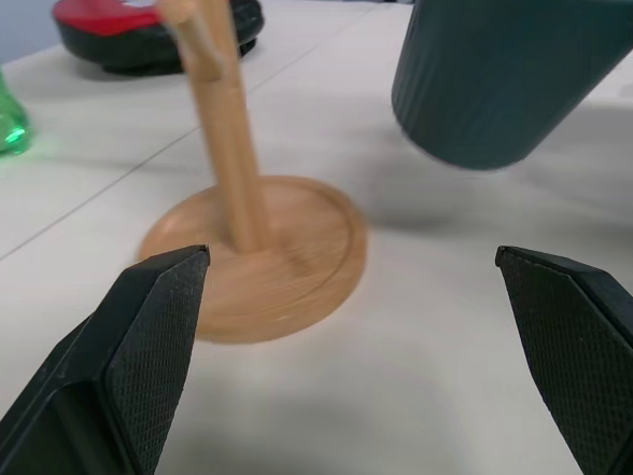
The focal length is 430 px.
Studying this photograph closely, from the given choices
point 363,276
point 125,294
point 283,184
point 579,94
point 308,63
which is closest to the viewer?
point 125,294

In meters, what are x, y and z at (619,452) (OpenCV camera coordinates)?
(0.045, 0.032, 0.062)

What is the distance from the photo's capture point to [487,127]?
0.604ft

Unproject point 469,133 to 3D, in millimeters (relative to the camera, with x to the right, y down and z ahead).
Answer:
(68, -47, 189)

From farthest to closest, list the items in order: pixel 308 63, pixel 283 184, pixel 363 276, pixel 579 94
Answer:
1. pixel 308 63
2. pixel 283 184
3. pixel 363 276
4. pixel 579 94

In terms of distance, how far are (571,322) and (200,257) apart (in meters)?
0.074

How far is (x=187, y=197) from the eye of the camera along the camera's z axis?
0.871 ft

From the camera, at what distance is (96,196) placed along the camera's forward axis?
0.294 meters

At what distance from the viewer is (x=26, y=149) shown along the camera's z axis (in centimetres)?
35.8

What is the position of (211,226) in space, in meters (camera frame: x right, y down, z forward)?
(-0.060, -0.006, 0.245)

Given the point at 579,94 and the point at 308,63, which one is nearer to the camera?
the point at 579,94

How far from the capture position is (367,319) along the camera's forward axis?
0.202 m

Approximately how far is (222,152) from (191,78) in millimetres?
34

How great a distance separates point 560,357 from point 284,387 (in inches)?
4.81

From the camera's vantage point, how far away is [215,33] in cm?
15.5

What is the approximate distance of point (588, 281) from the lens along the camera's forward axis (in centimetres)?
7.3

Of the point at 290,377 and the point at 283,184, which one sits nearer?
the point at 290,377

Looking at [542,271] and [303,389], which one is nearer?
[542,271]

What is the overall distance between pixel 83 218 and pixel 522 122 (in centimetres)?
26.2

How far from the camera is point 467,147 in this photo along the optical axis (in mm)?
196

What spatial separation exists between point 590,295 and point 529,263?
19 mm

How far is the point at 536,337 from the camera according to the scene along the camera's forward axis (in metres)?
0.084

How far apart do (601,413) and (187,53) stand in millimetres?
160
